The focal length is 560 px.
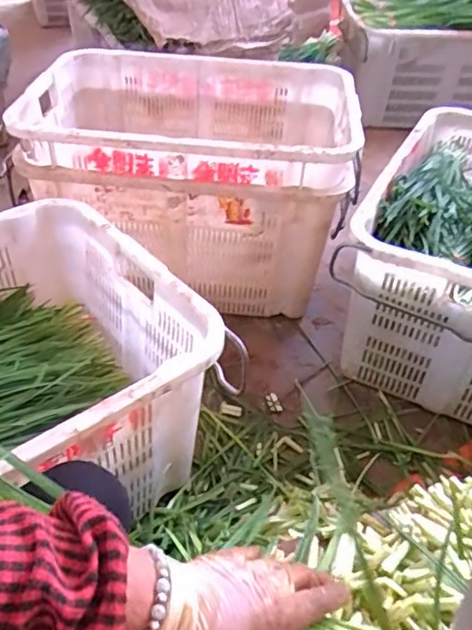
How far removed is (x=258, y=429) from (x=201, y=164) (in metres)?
0.51

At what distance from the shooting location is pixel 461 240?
42.63 inches

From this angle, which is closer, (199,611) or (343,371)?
(199,611)

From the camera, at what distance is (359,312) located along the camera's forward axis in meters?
1.05

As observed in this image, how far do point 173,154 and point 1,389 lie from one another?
523 mm

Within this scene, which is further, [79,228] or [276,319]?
[276,319]

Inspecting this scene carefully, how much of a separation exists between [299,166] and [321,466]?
0.55 metres

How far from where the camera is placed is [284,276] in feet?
4.04

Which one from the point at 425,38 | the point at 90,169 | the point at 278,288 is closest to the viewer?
the point at 90,169

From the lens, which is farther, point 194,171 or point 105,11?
point 105,11

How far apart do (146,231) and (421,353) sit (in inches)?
23.19

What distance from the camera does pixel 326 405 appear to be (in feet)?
3.68

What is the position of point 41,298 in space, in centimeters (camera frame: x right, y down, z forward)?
(-35.4, -2.9, 99.6)

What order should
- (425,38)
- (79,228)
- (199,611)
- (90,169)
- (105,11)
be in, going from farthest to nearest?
(425,38)
(105,11)
(90,169)
(79,228)
(199,611)

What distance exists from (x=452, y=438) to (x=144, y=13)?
149.5cm

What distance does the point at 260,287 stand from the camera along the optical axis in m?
1.25

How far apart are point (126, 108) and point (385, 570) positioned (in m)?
1.24

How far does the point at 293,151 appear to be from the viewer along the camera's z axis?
3.365 ft

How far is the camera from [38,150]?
1.03 meters

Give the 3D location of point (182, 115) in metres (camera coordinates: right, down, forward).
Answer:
(-0.141, -0.524, 1.467)

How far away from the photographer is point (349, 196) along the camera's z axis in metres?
1.09

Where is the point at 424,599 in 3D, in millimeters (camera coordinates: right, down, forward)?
(166, 250, 502)

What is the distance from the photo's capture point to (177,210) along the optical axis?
110.9 centimetres
